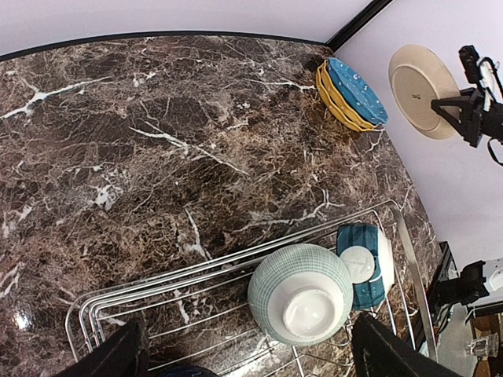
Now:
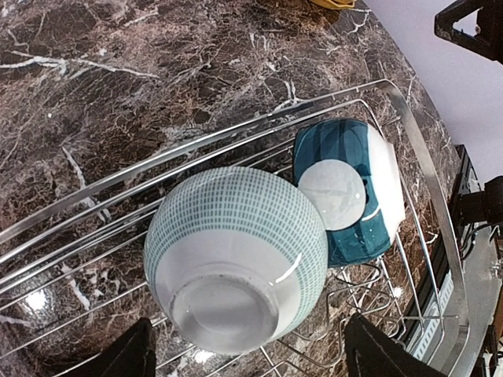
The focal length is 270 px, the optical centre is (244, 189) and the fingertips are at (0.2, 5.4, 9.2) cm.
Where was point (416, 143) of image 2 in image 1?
[404, 239]
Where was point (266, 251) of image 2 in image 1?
[333, 284]
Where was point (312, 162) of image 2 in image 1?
[347, 246]
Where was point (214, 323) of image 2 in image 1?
[305, 318]
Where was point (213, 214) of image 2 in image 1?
[309, 265]
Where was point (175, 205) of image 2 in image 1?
[286, 259]
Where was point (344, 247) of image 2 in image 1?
[360, 293]
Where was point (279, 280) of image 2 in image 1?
[337, 298]
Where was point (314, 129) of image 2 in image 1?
[348, 228]
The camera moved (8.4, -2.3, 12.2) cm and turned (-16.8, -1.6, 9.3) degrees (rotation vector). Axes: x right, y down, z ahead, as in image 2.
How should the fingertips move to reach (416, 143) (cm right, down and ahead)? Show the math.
In image 1: (404, 239)
Lens distortion: too large to triangulate
Depth ≈ 20.6 cm
Right of the camera ≈ 15.4 cm
Down from the camera ≈ -4.1 cm
Offset = (right, down, depth) - fingertips = (15.4, -4.1, 20.6) - (0.2, 5.4, 9.2) = (15.2, -9.5, 11.4) cm
Between the fingers? no
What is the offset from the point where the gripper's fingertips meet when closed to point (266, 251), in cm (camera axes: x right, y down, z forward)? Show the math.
In image 1: (333, 284)
Lens distortion: too large to triangulate
Depth ≈ 11.3 cm
Right of the camera = (x - centre x) · depth / focal length = (266 - 244) · 11.3 / 270 = 0.9 cm
Down from the camera = (y - centre y) · depth / focal length = (251 - 189) · 11.3 / 270 = 2.6 cm
Offset = (right, down, depth) - fingertips = (0.9, 2.6, 11.3) - (0.2, 5.4, 9.2) = (0.7, -2.8, 2.1) cm
Between the fingers? no
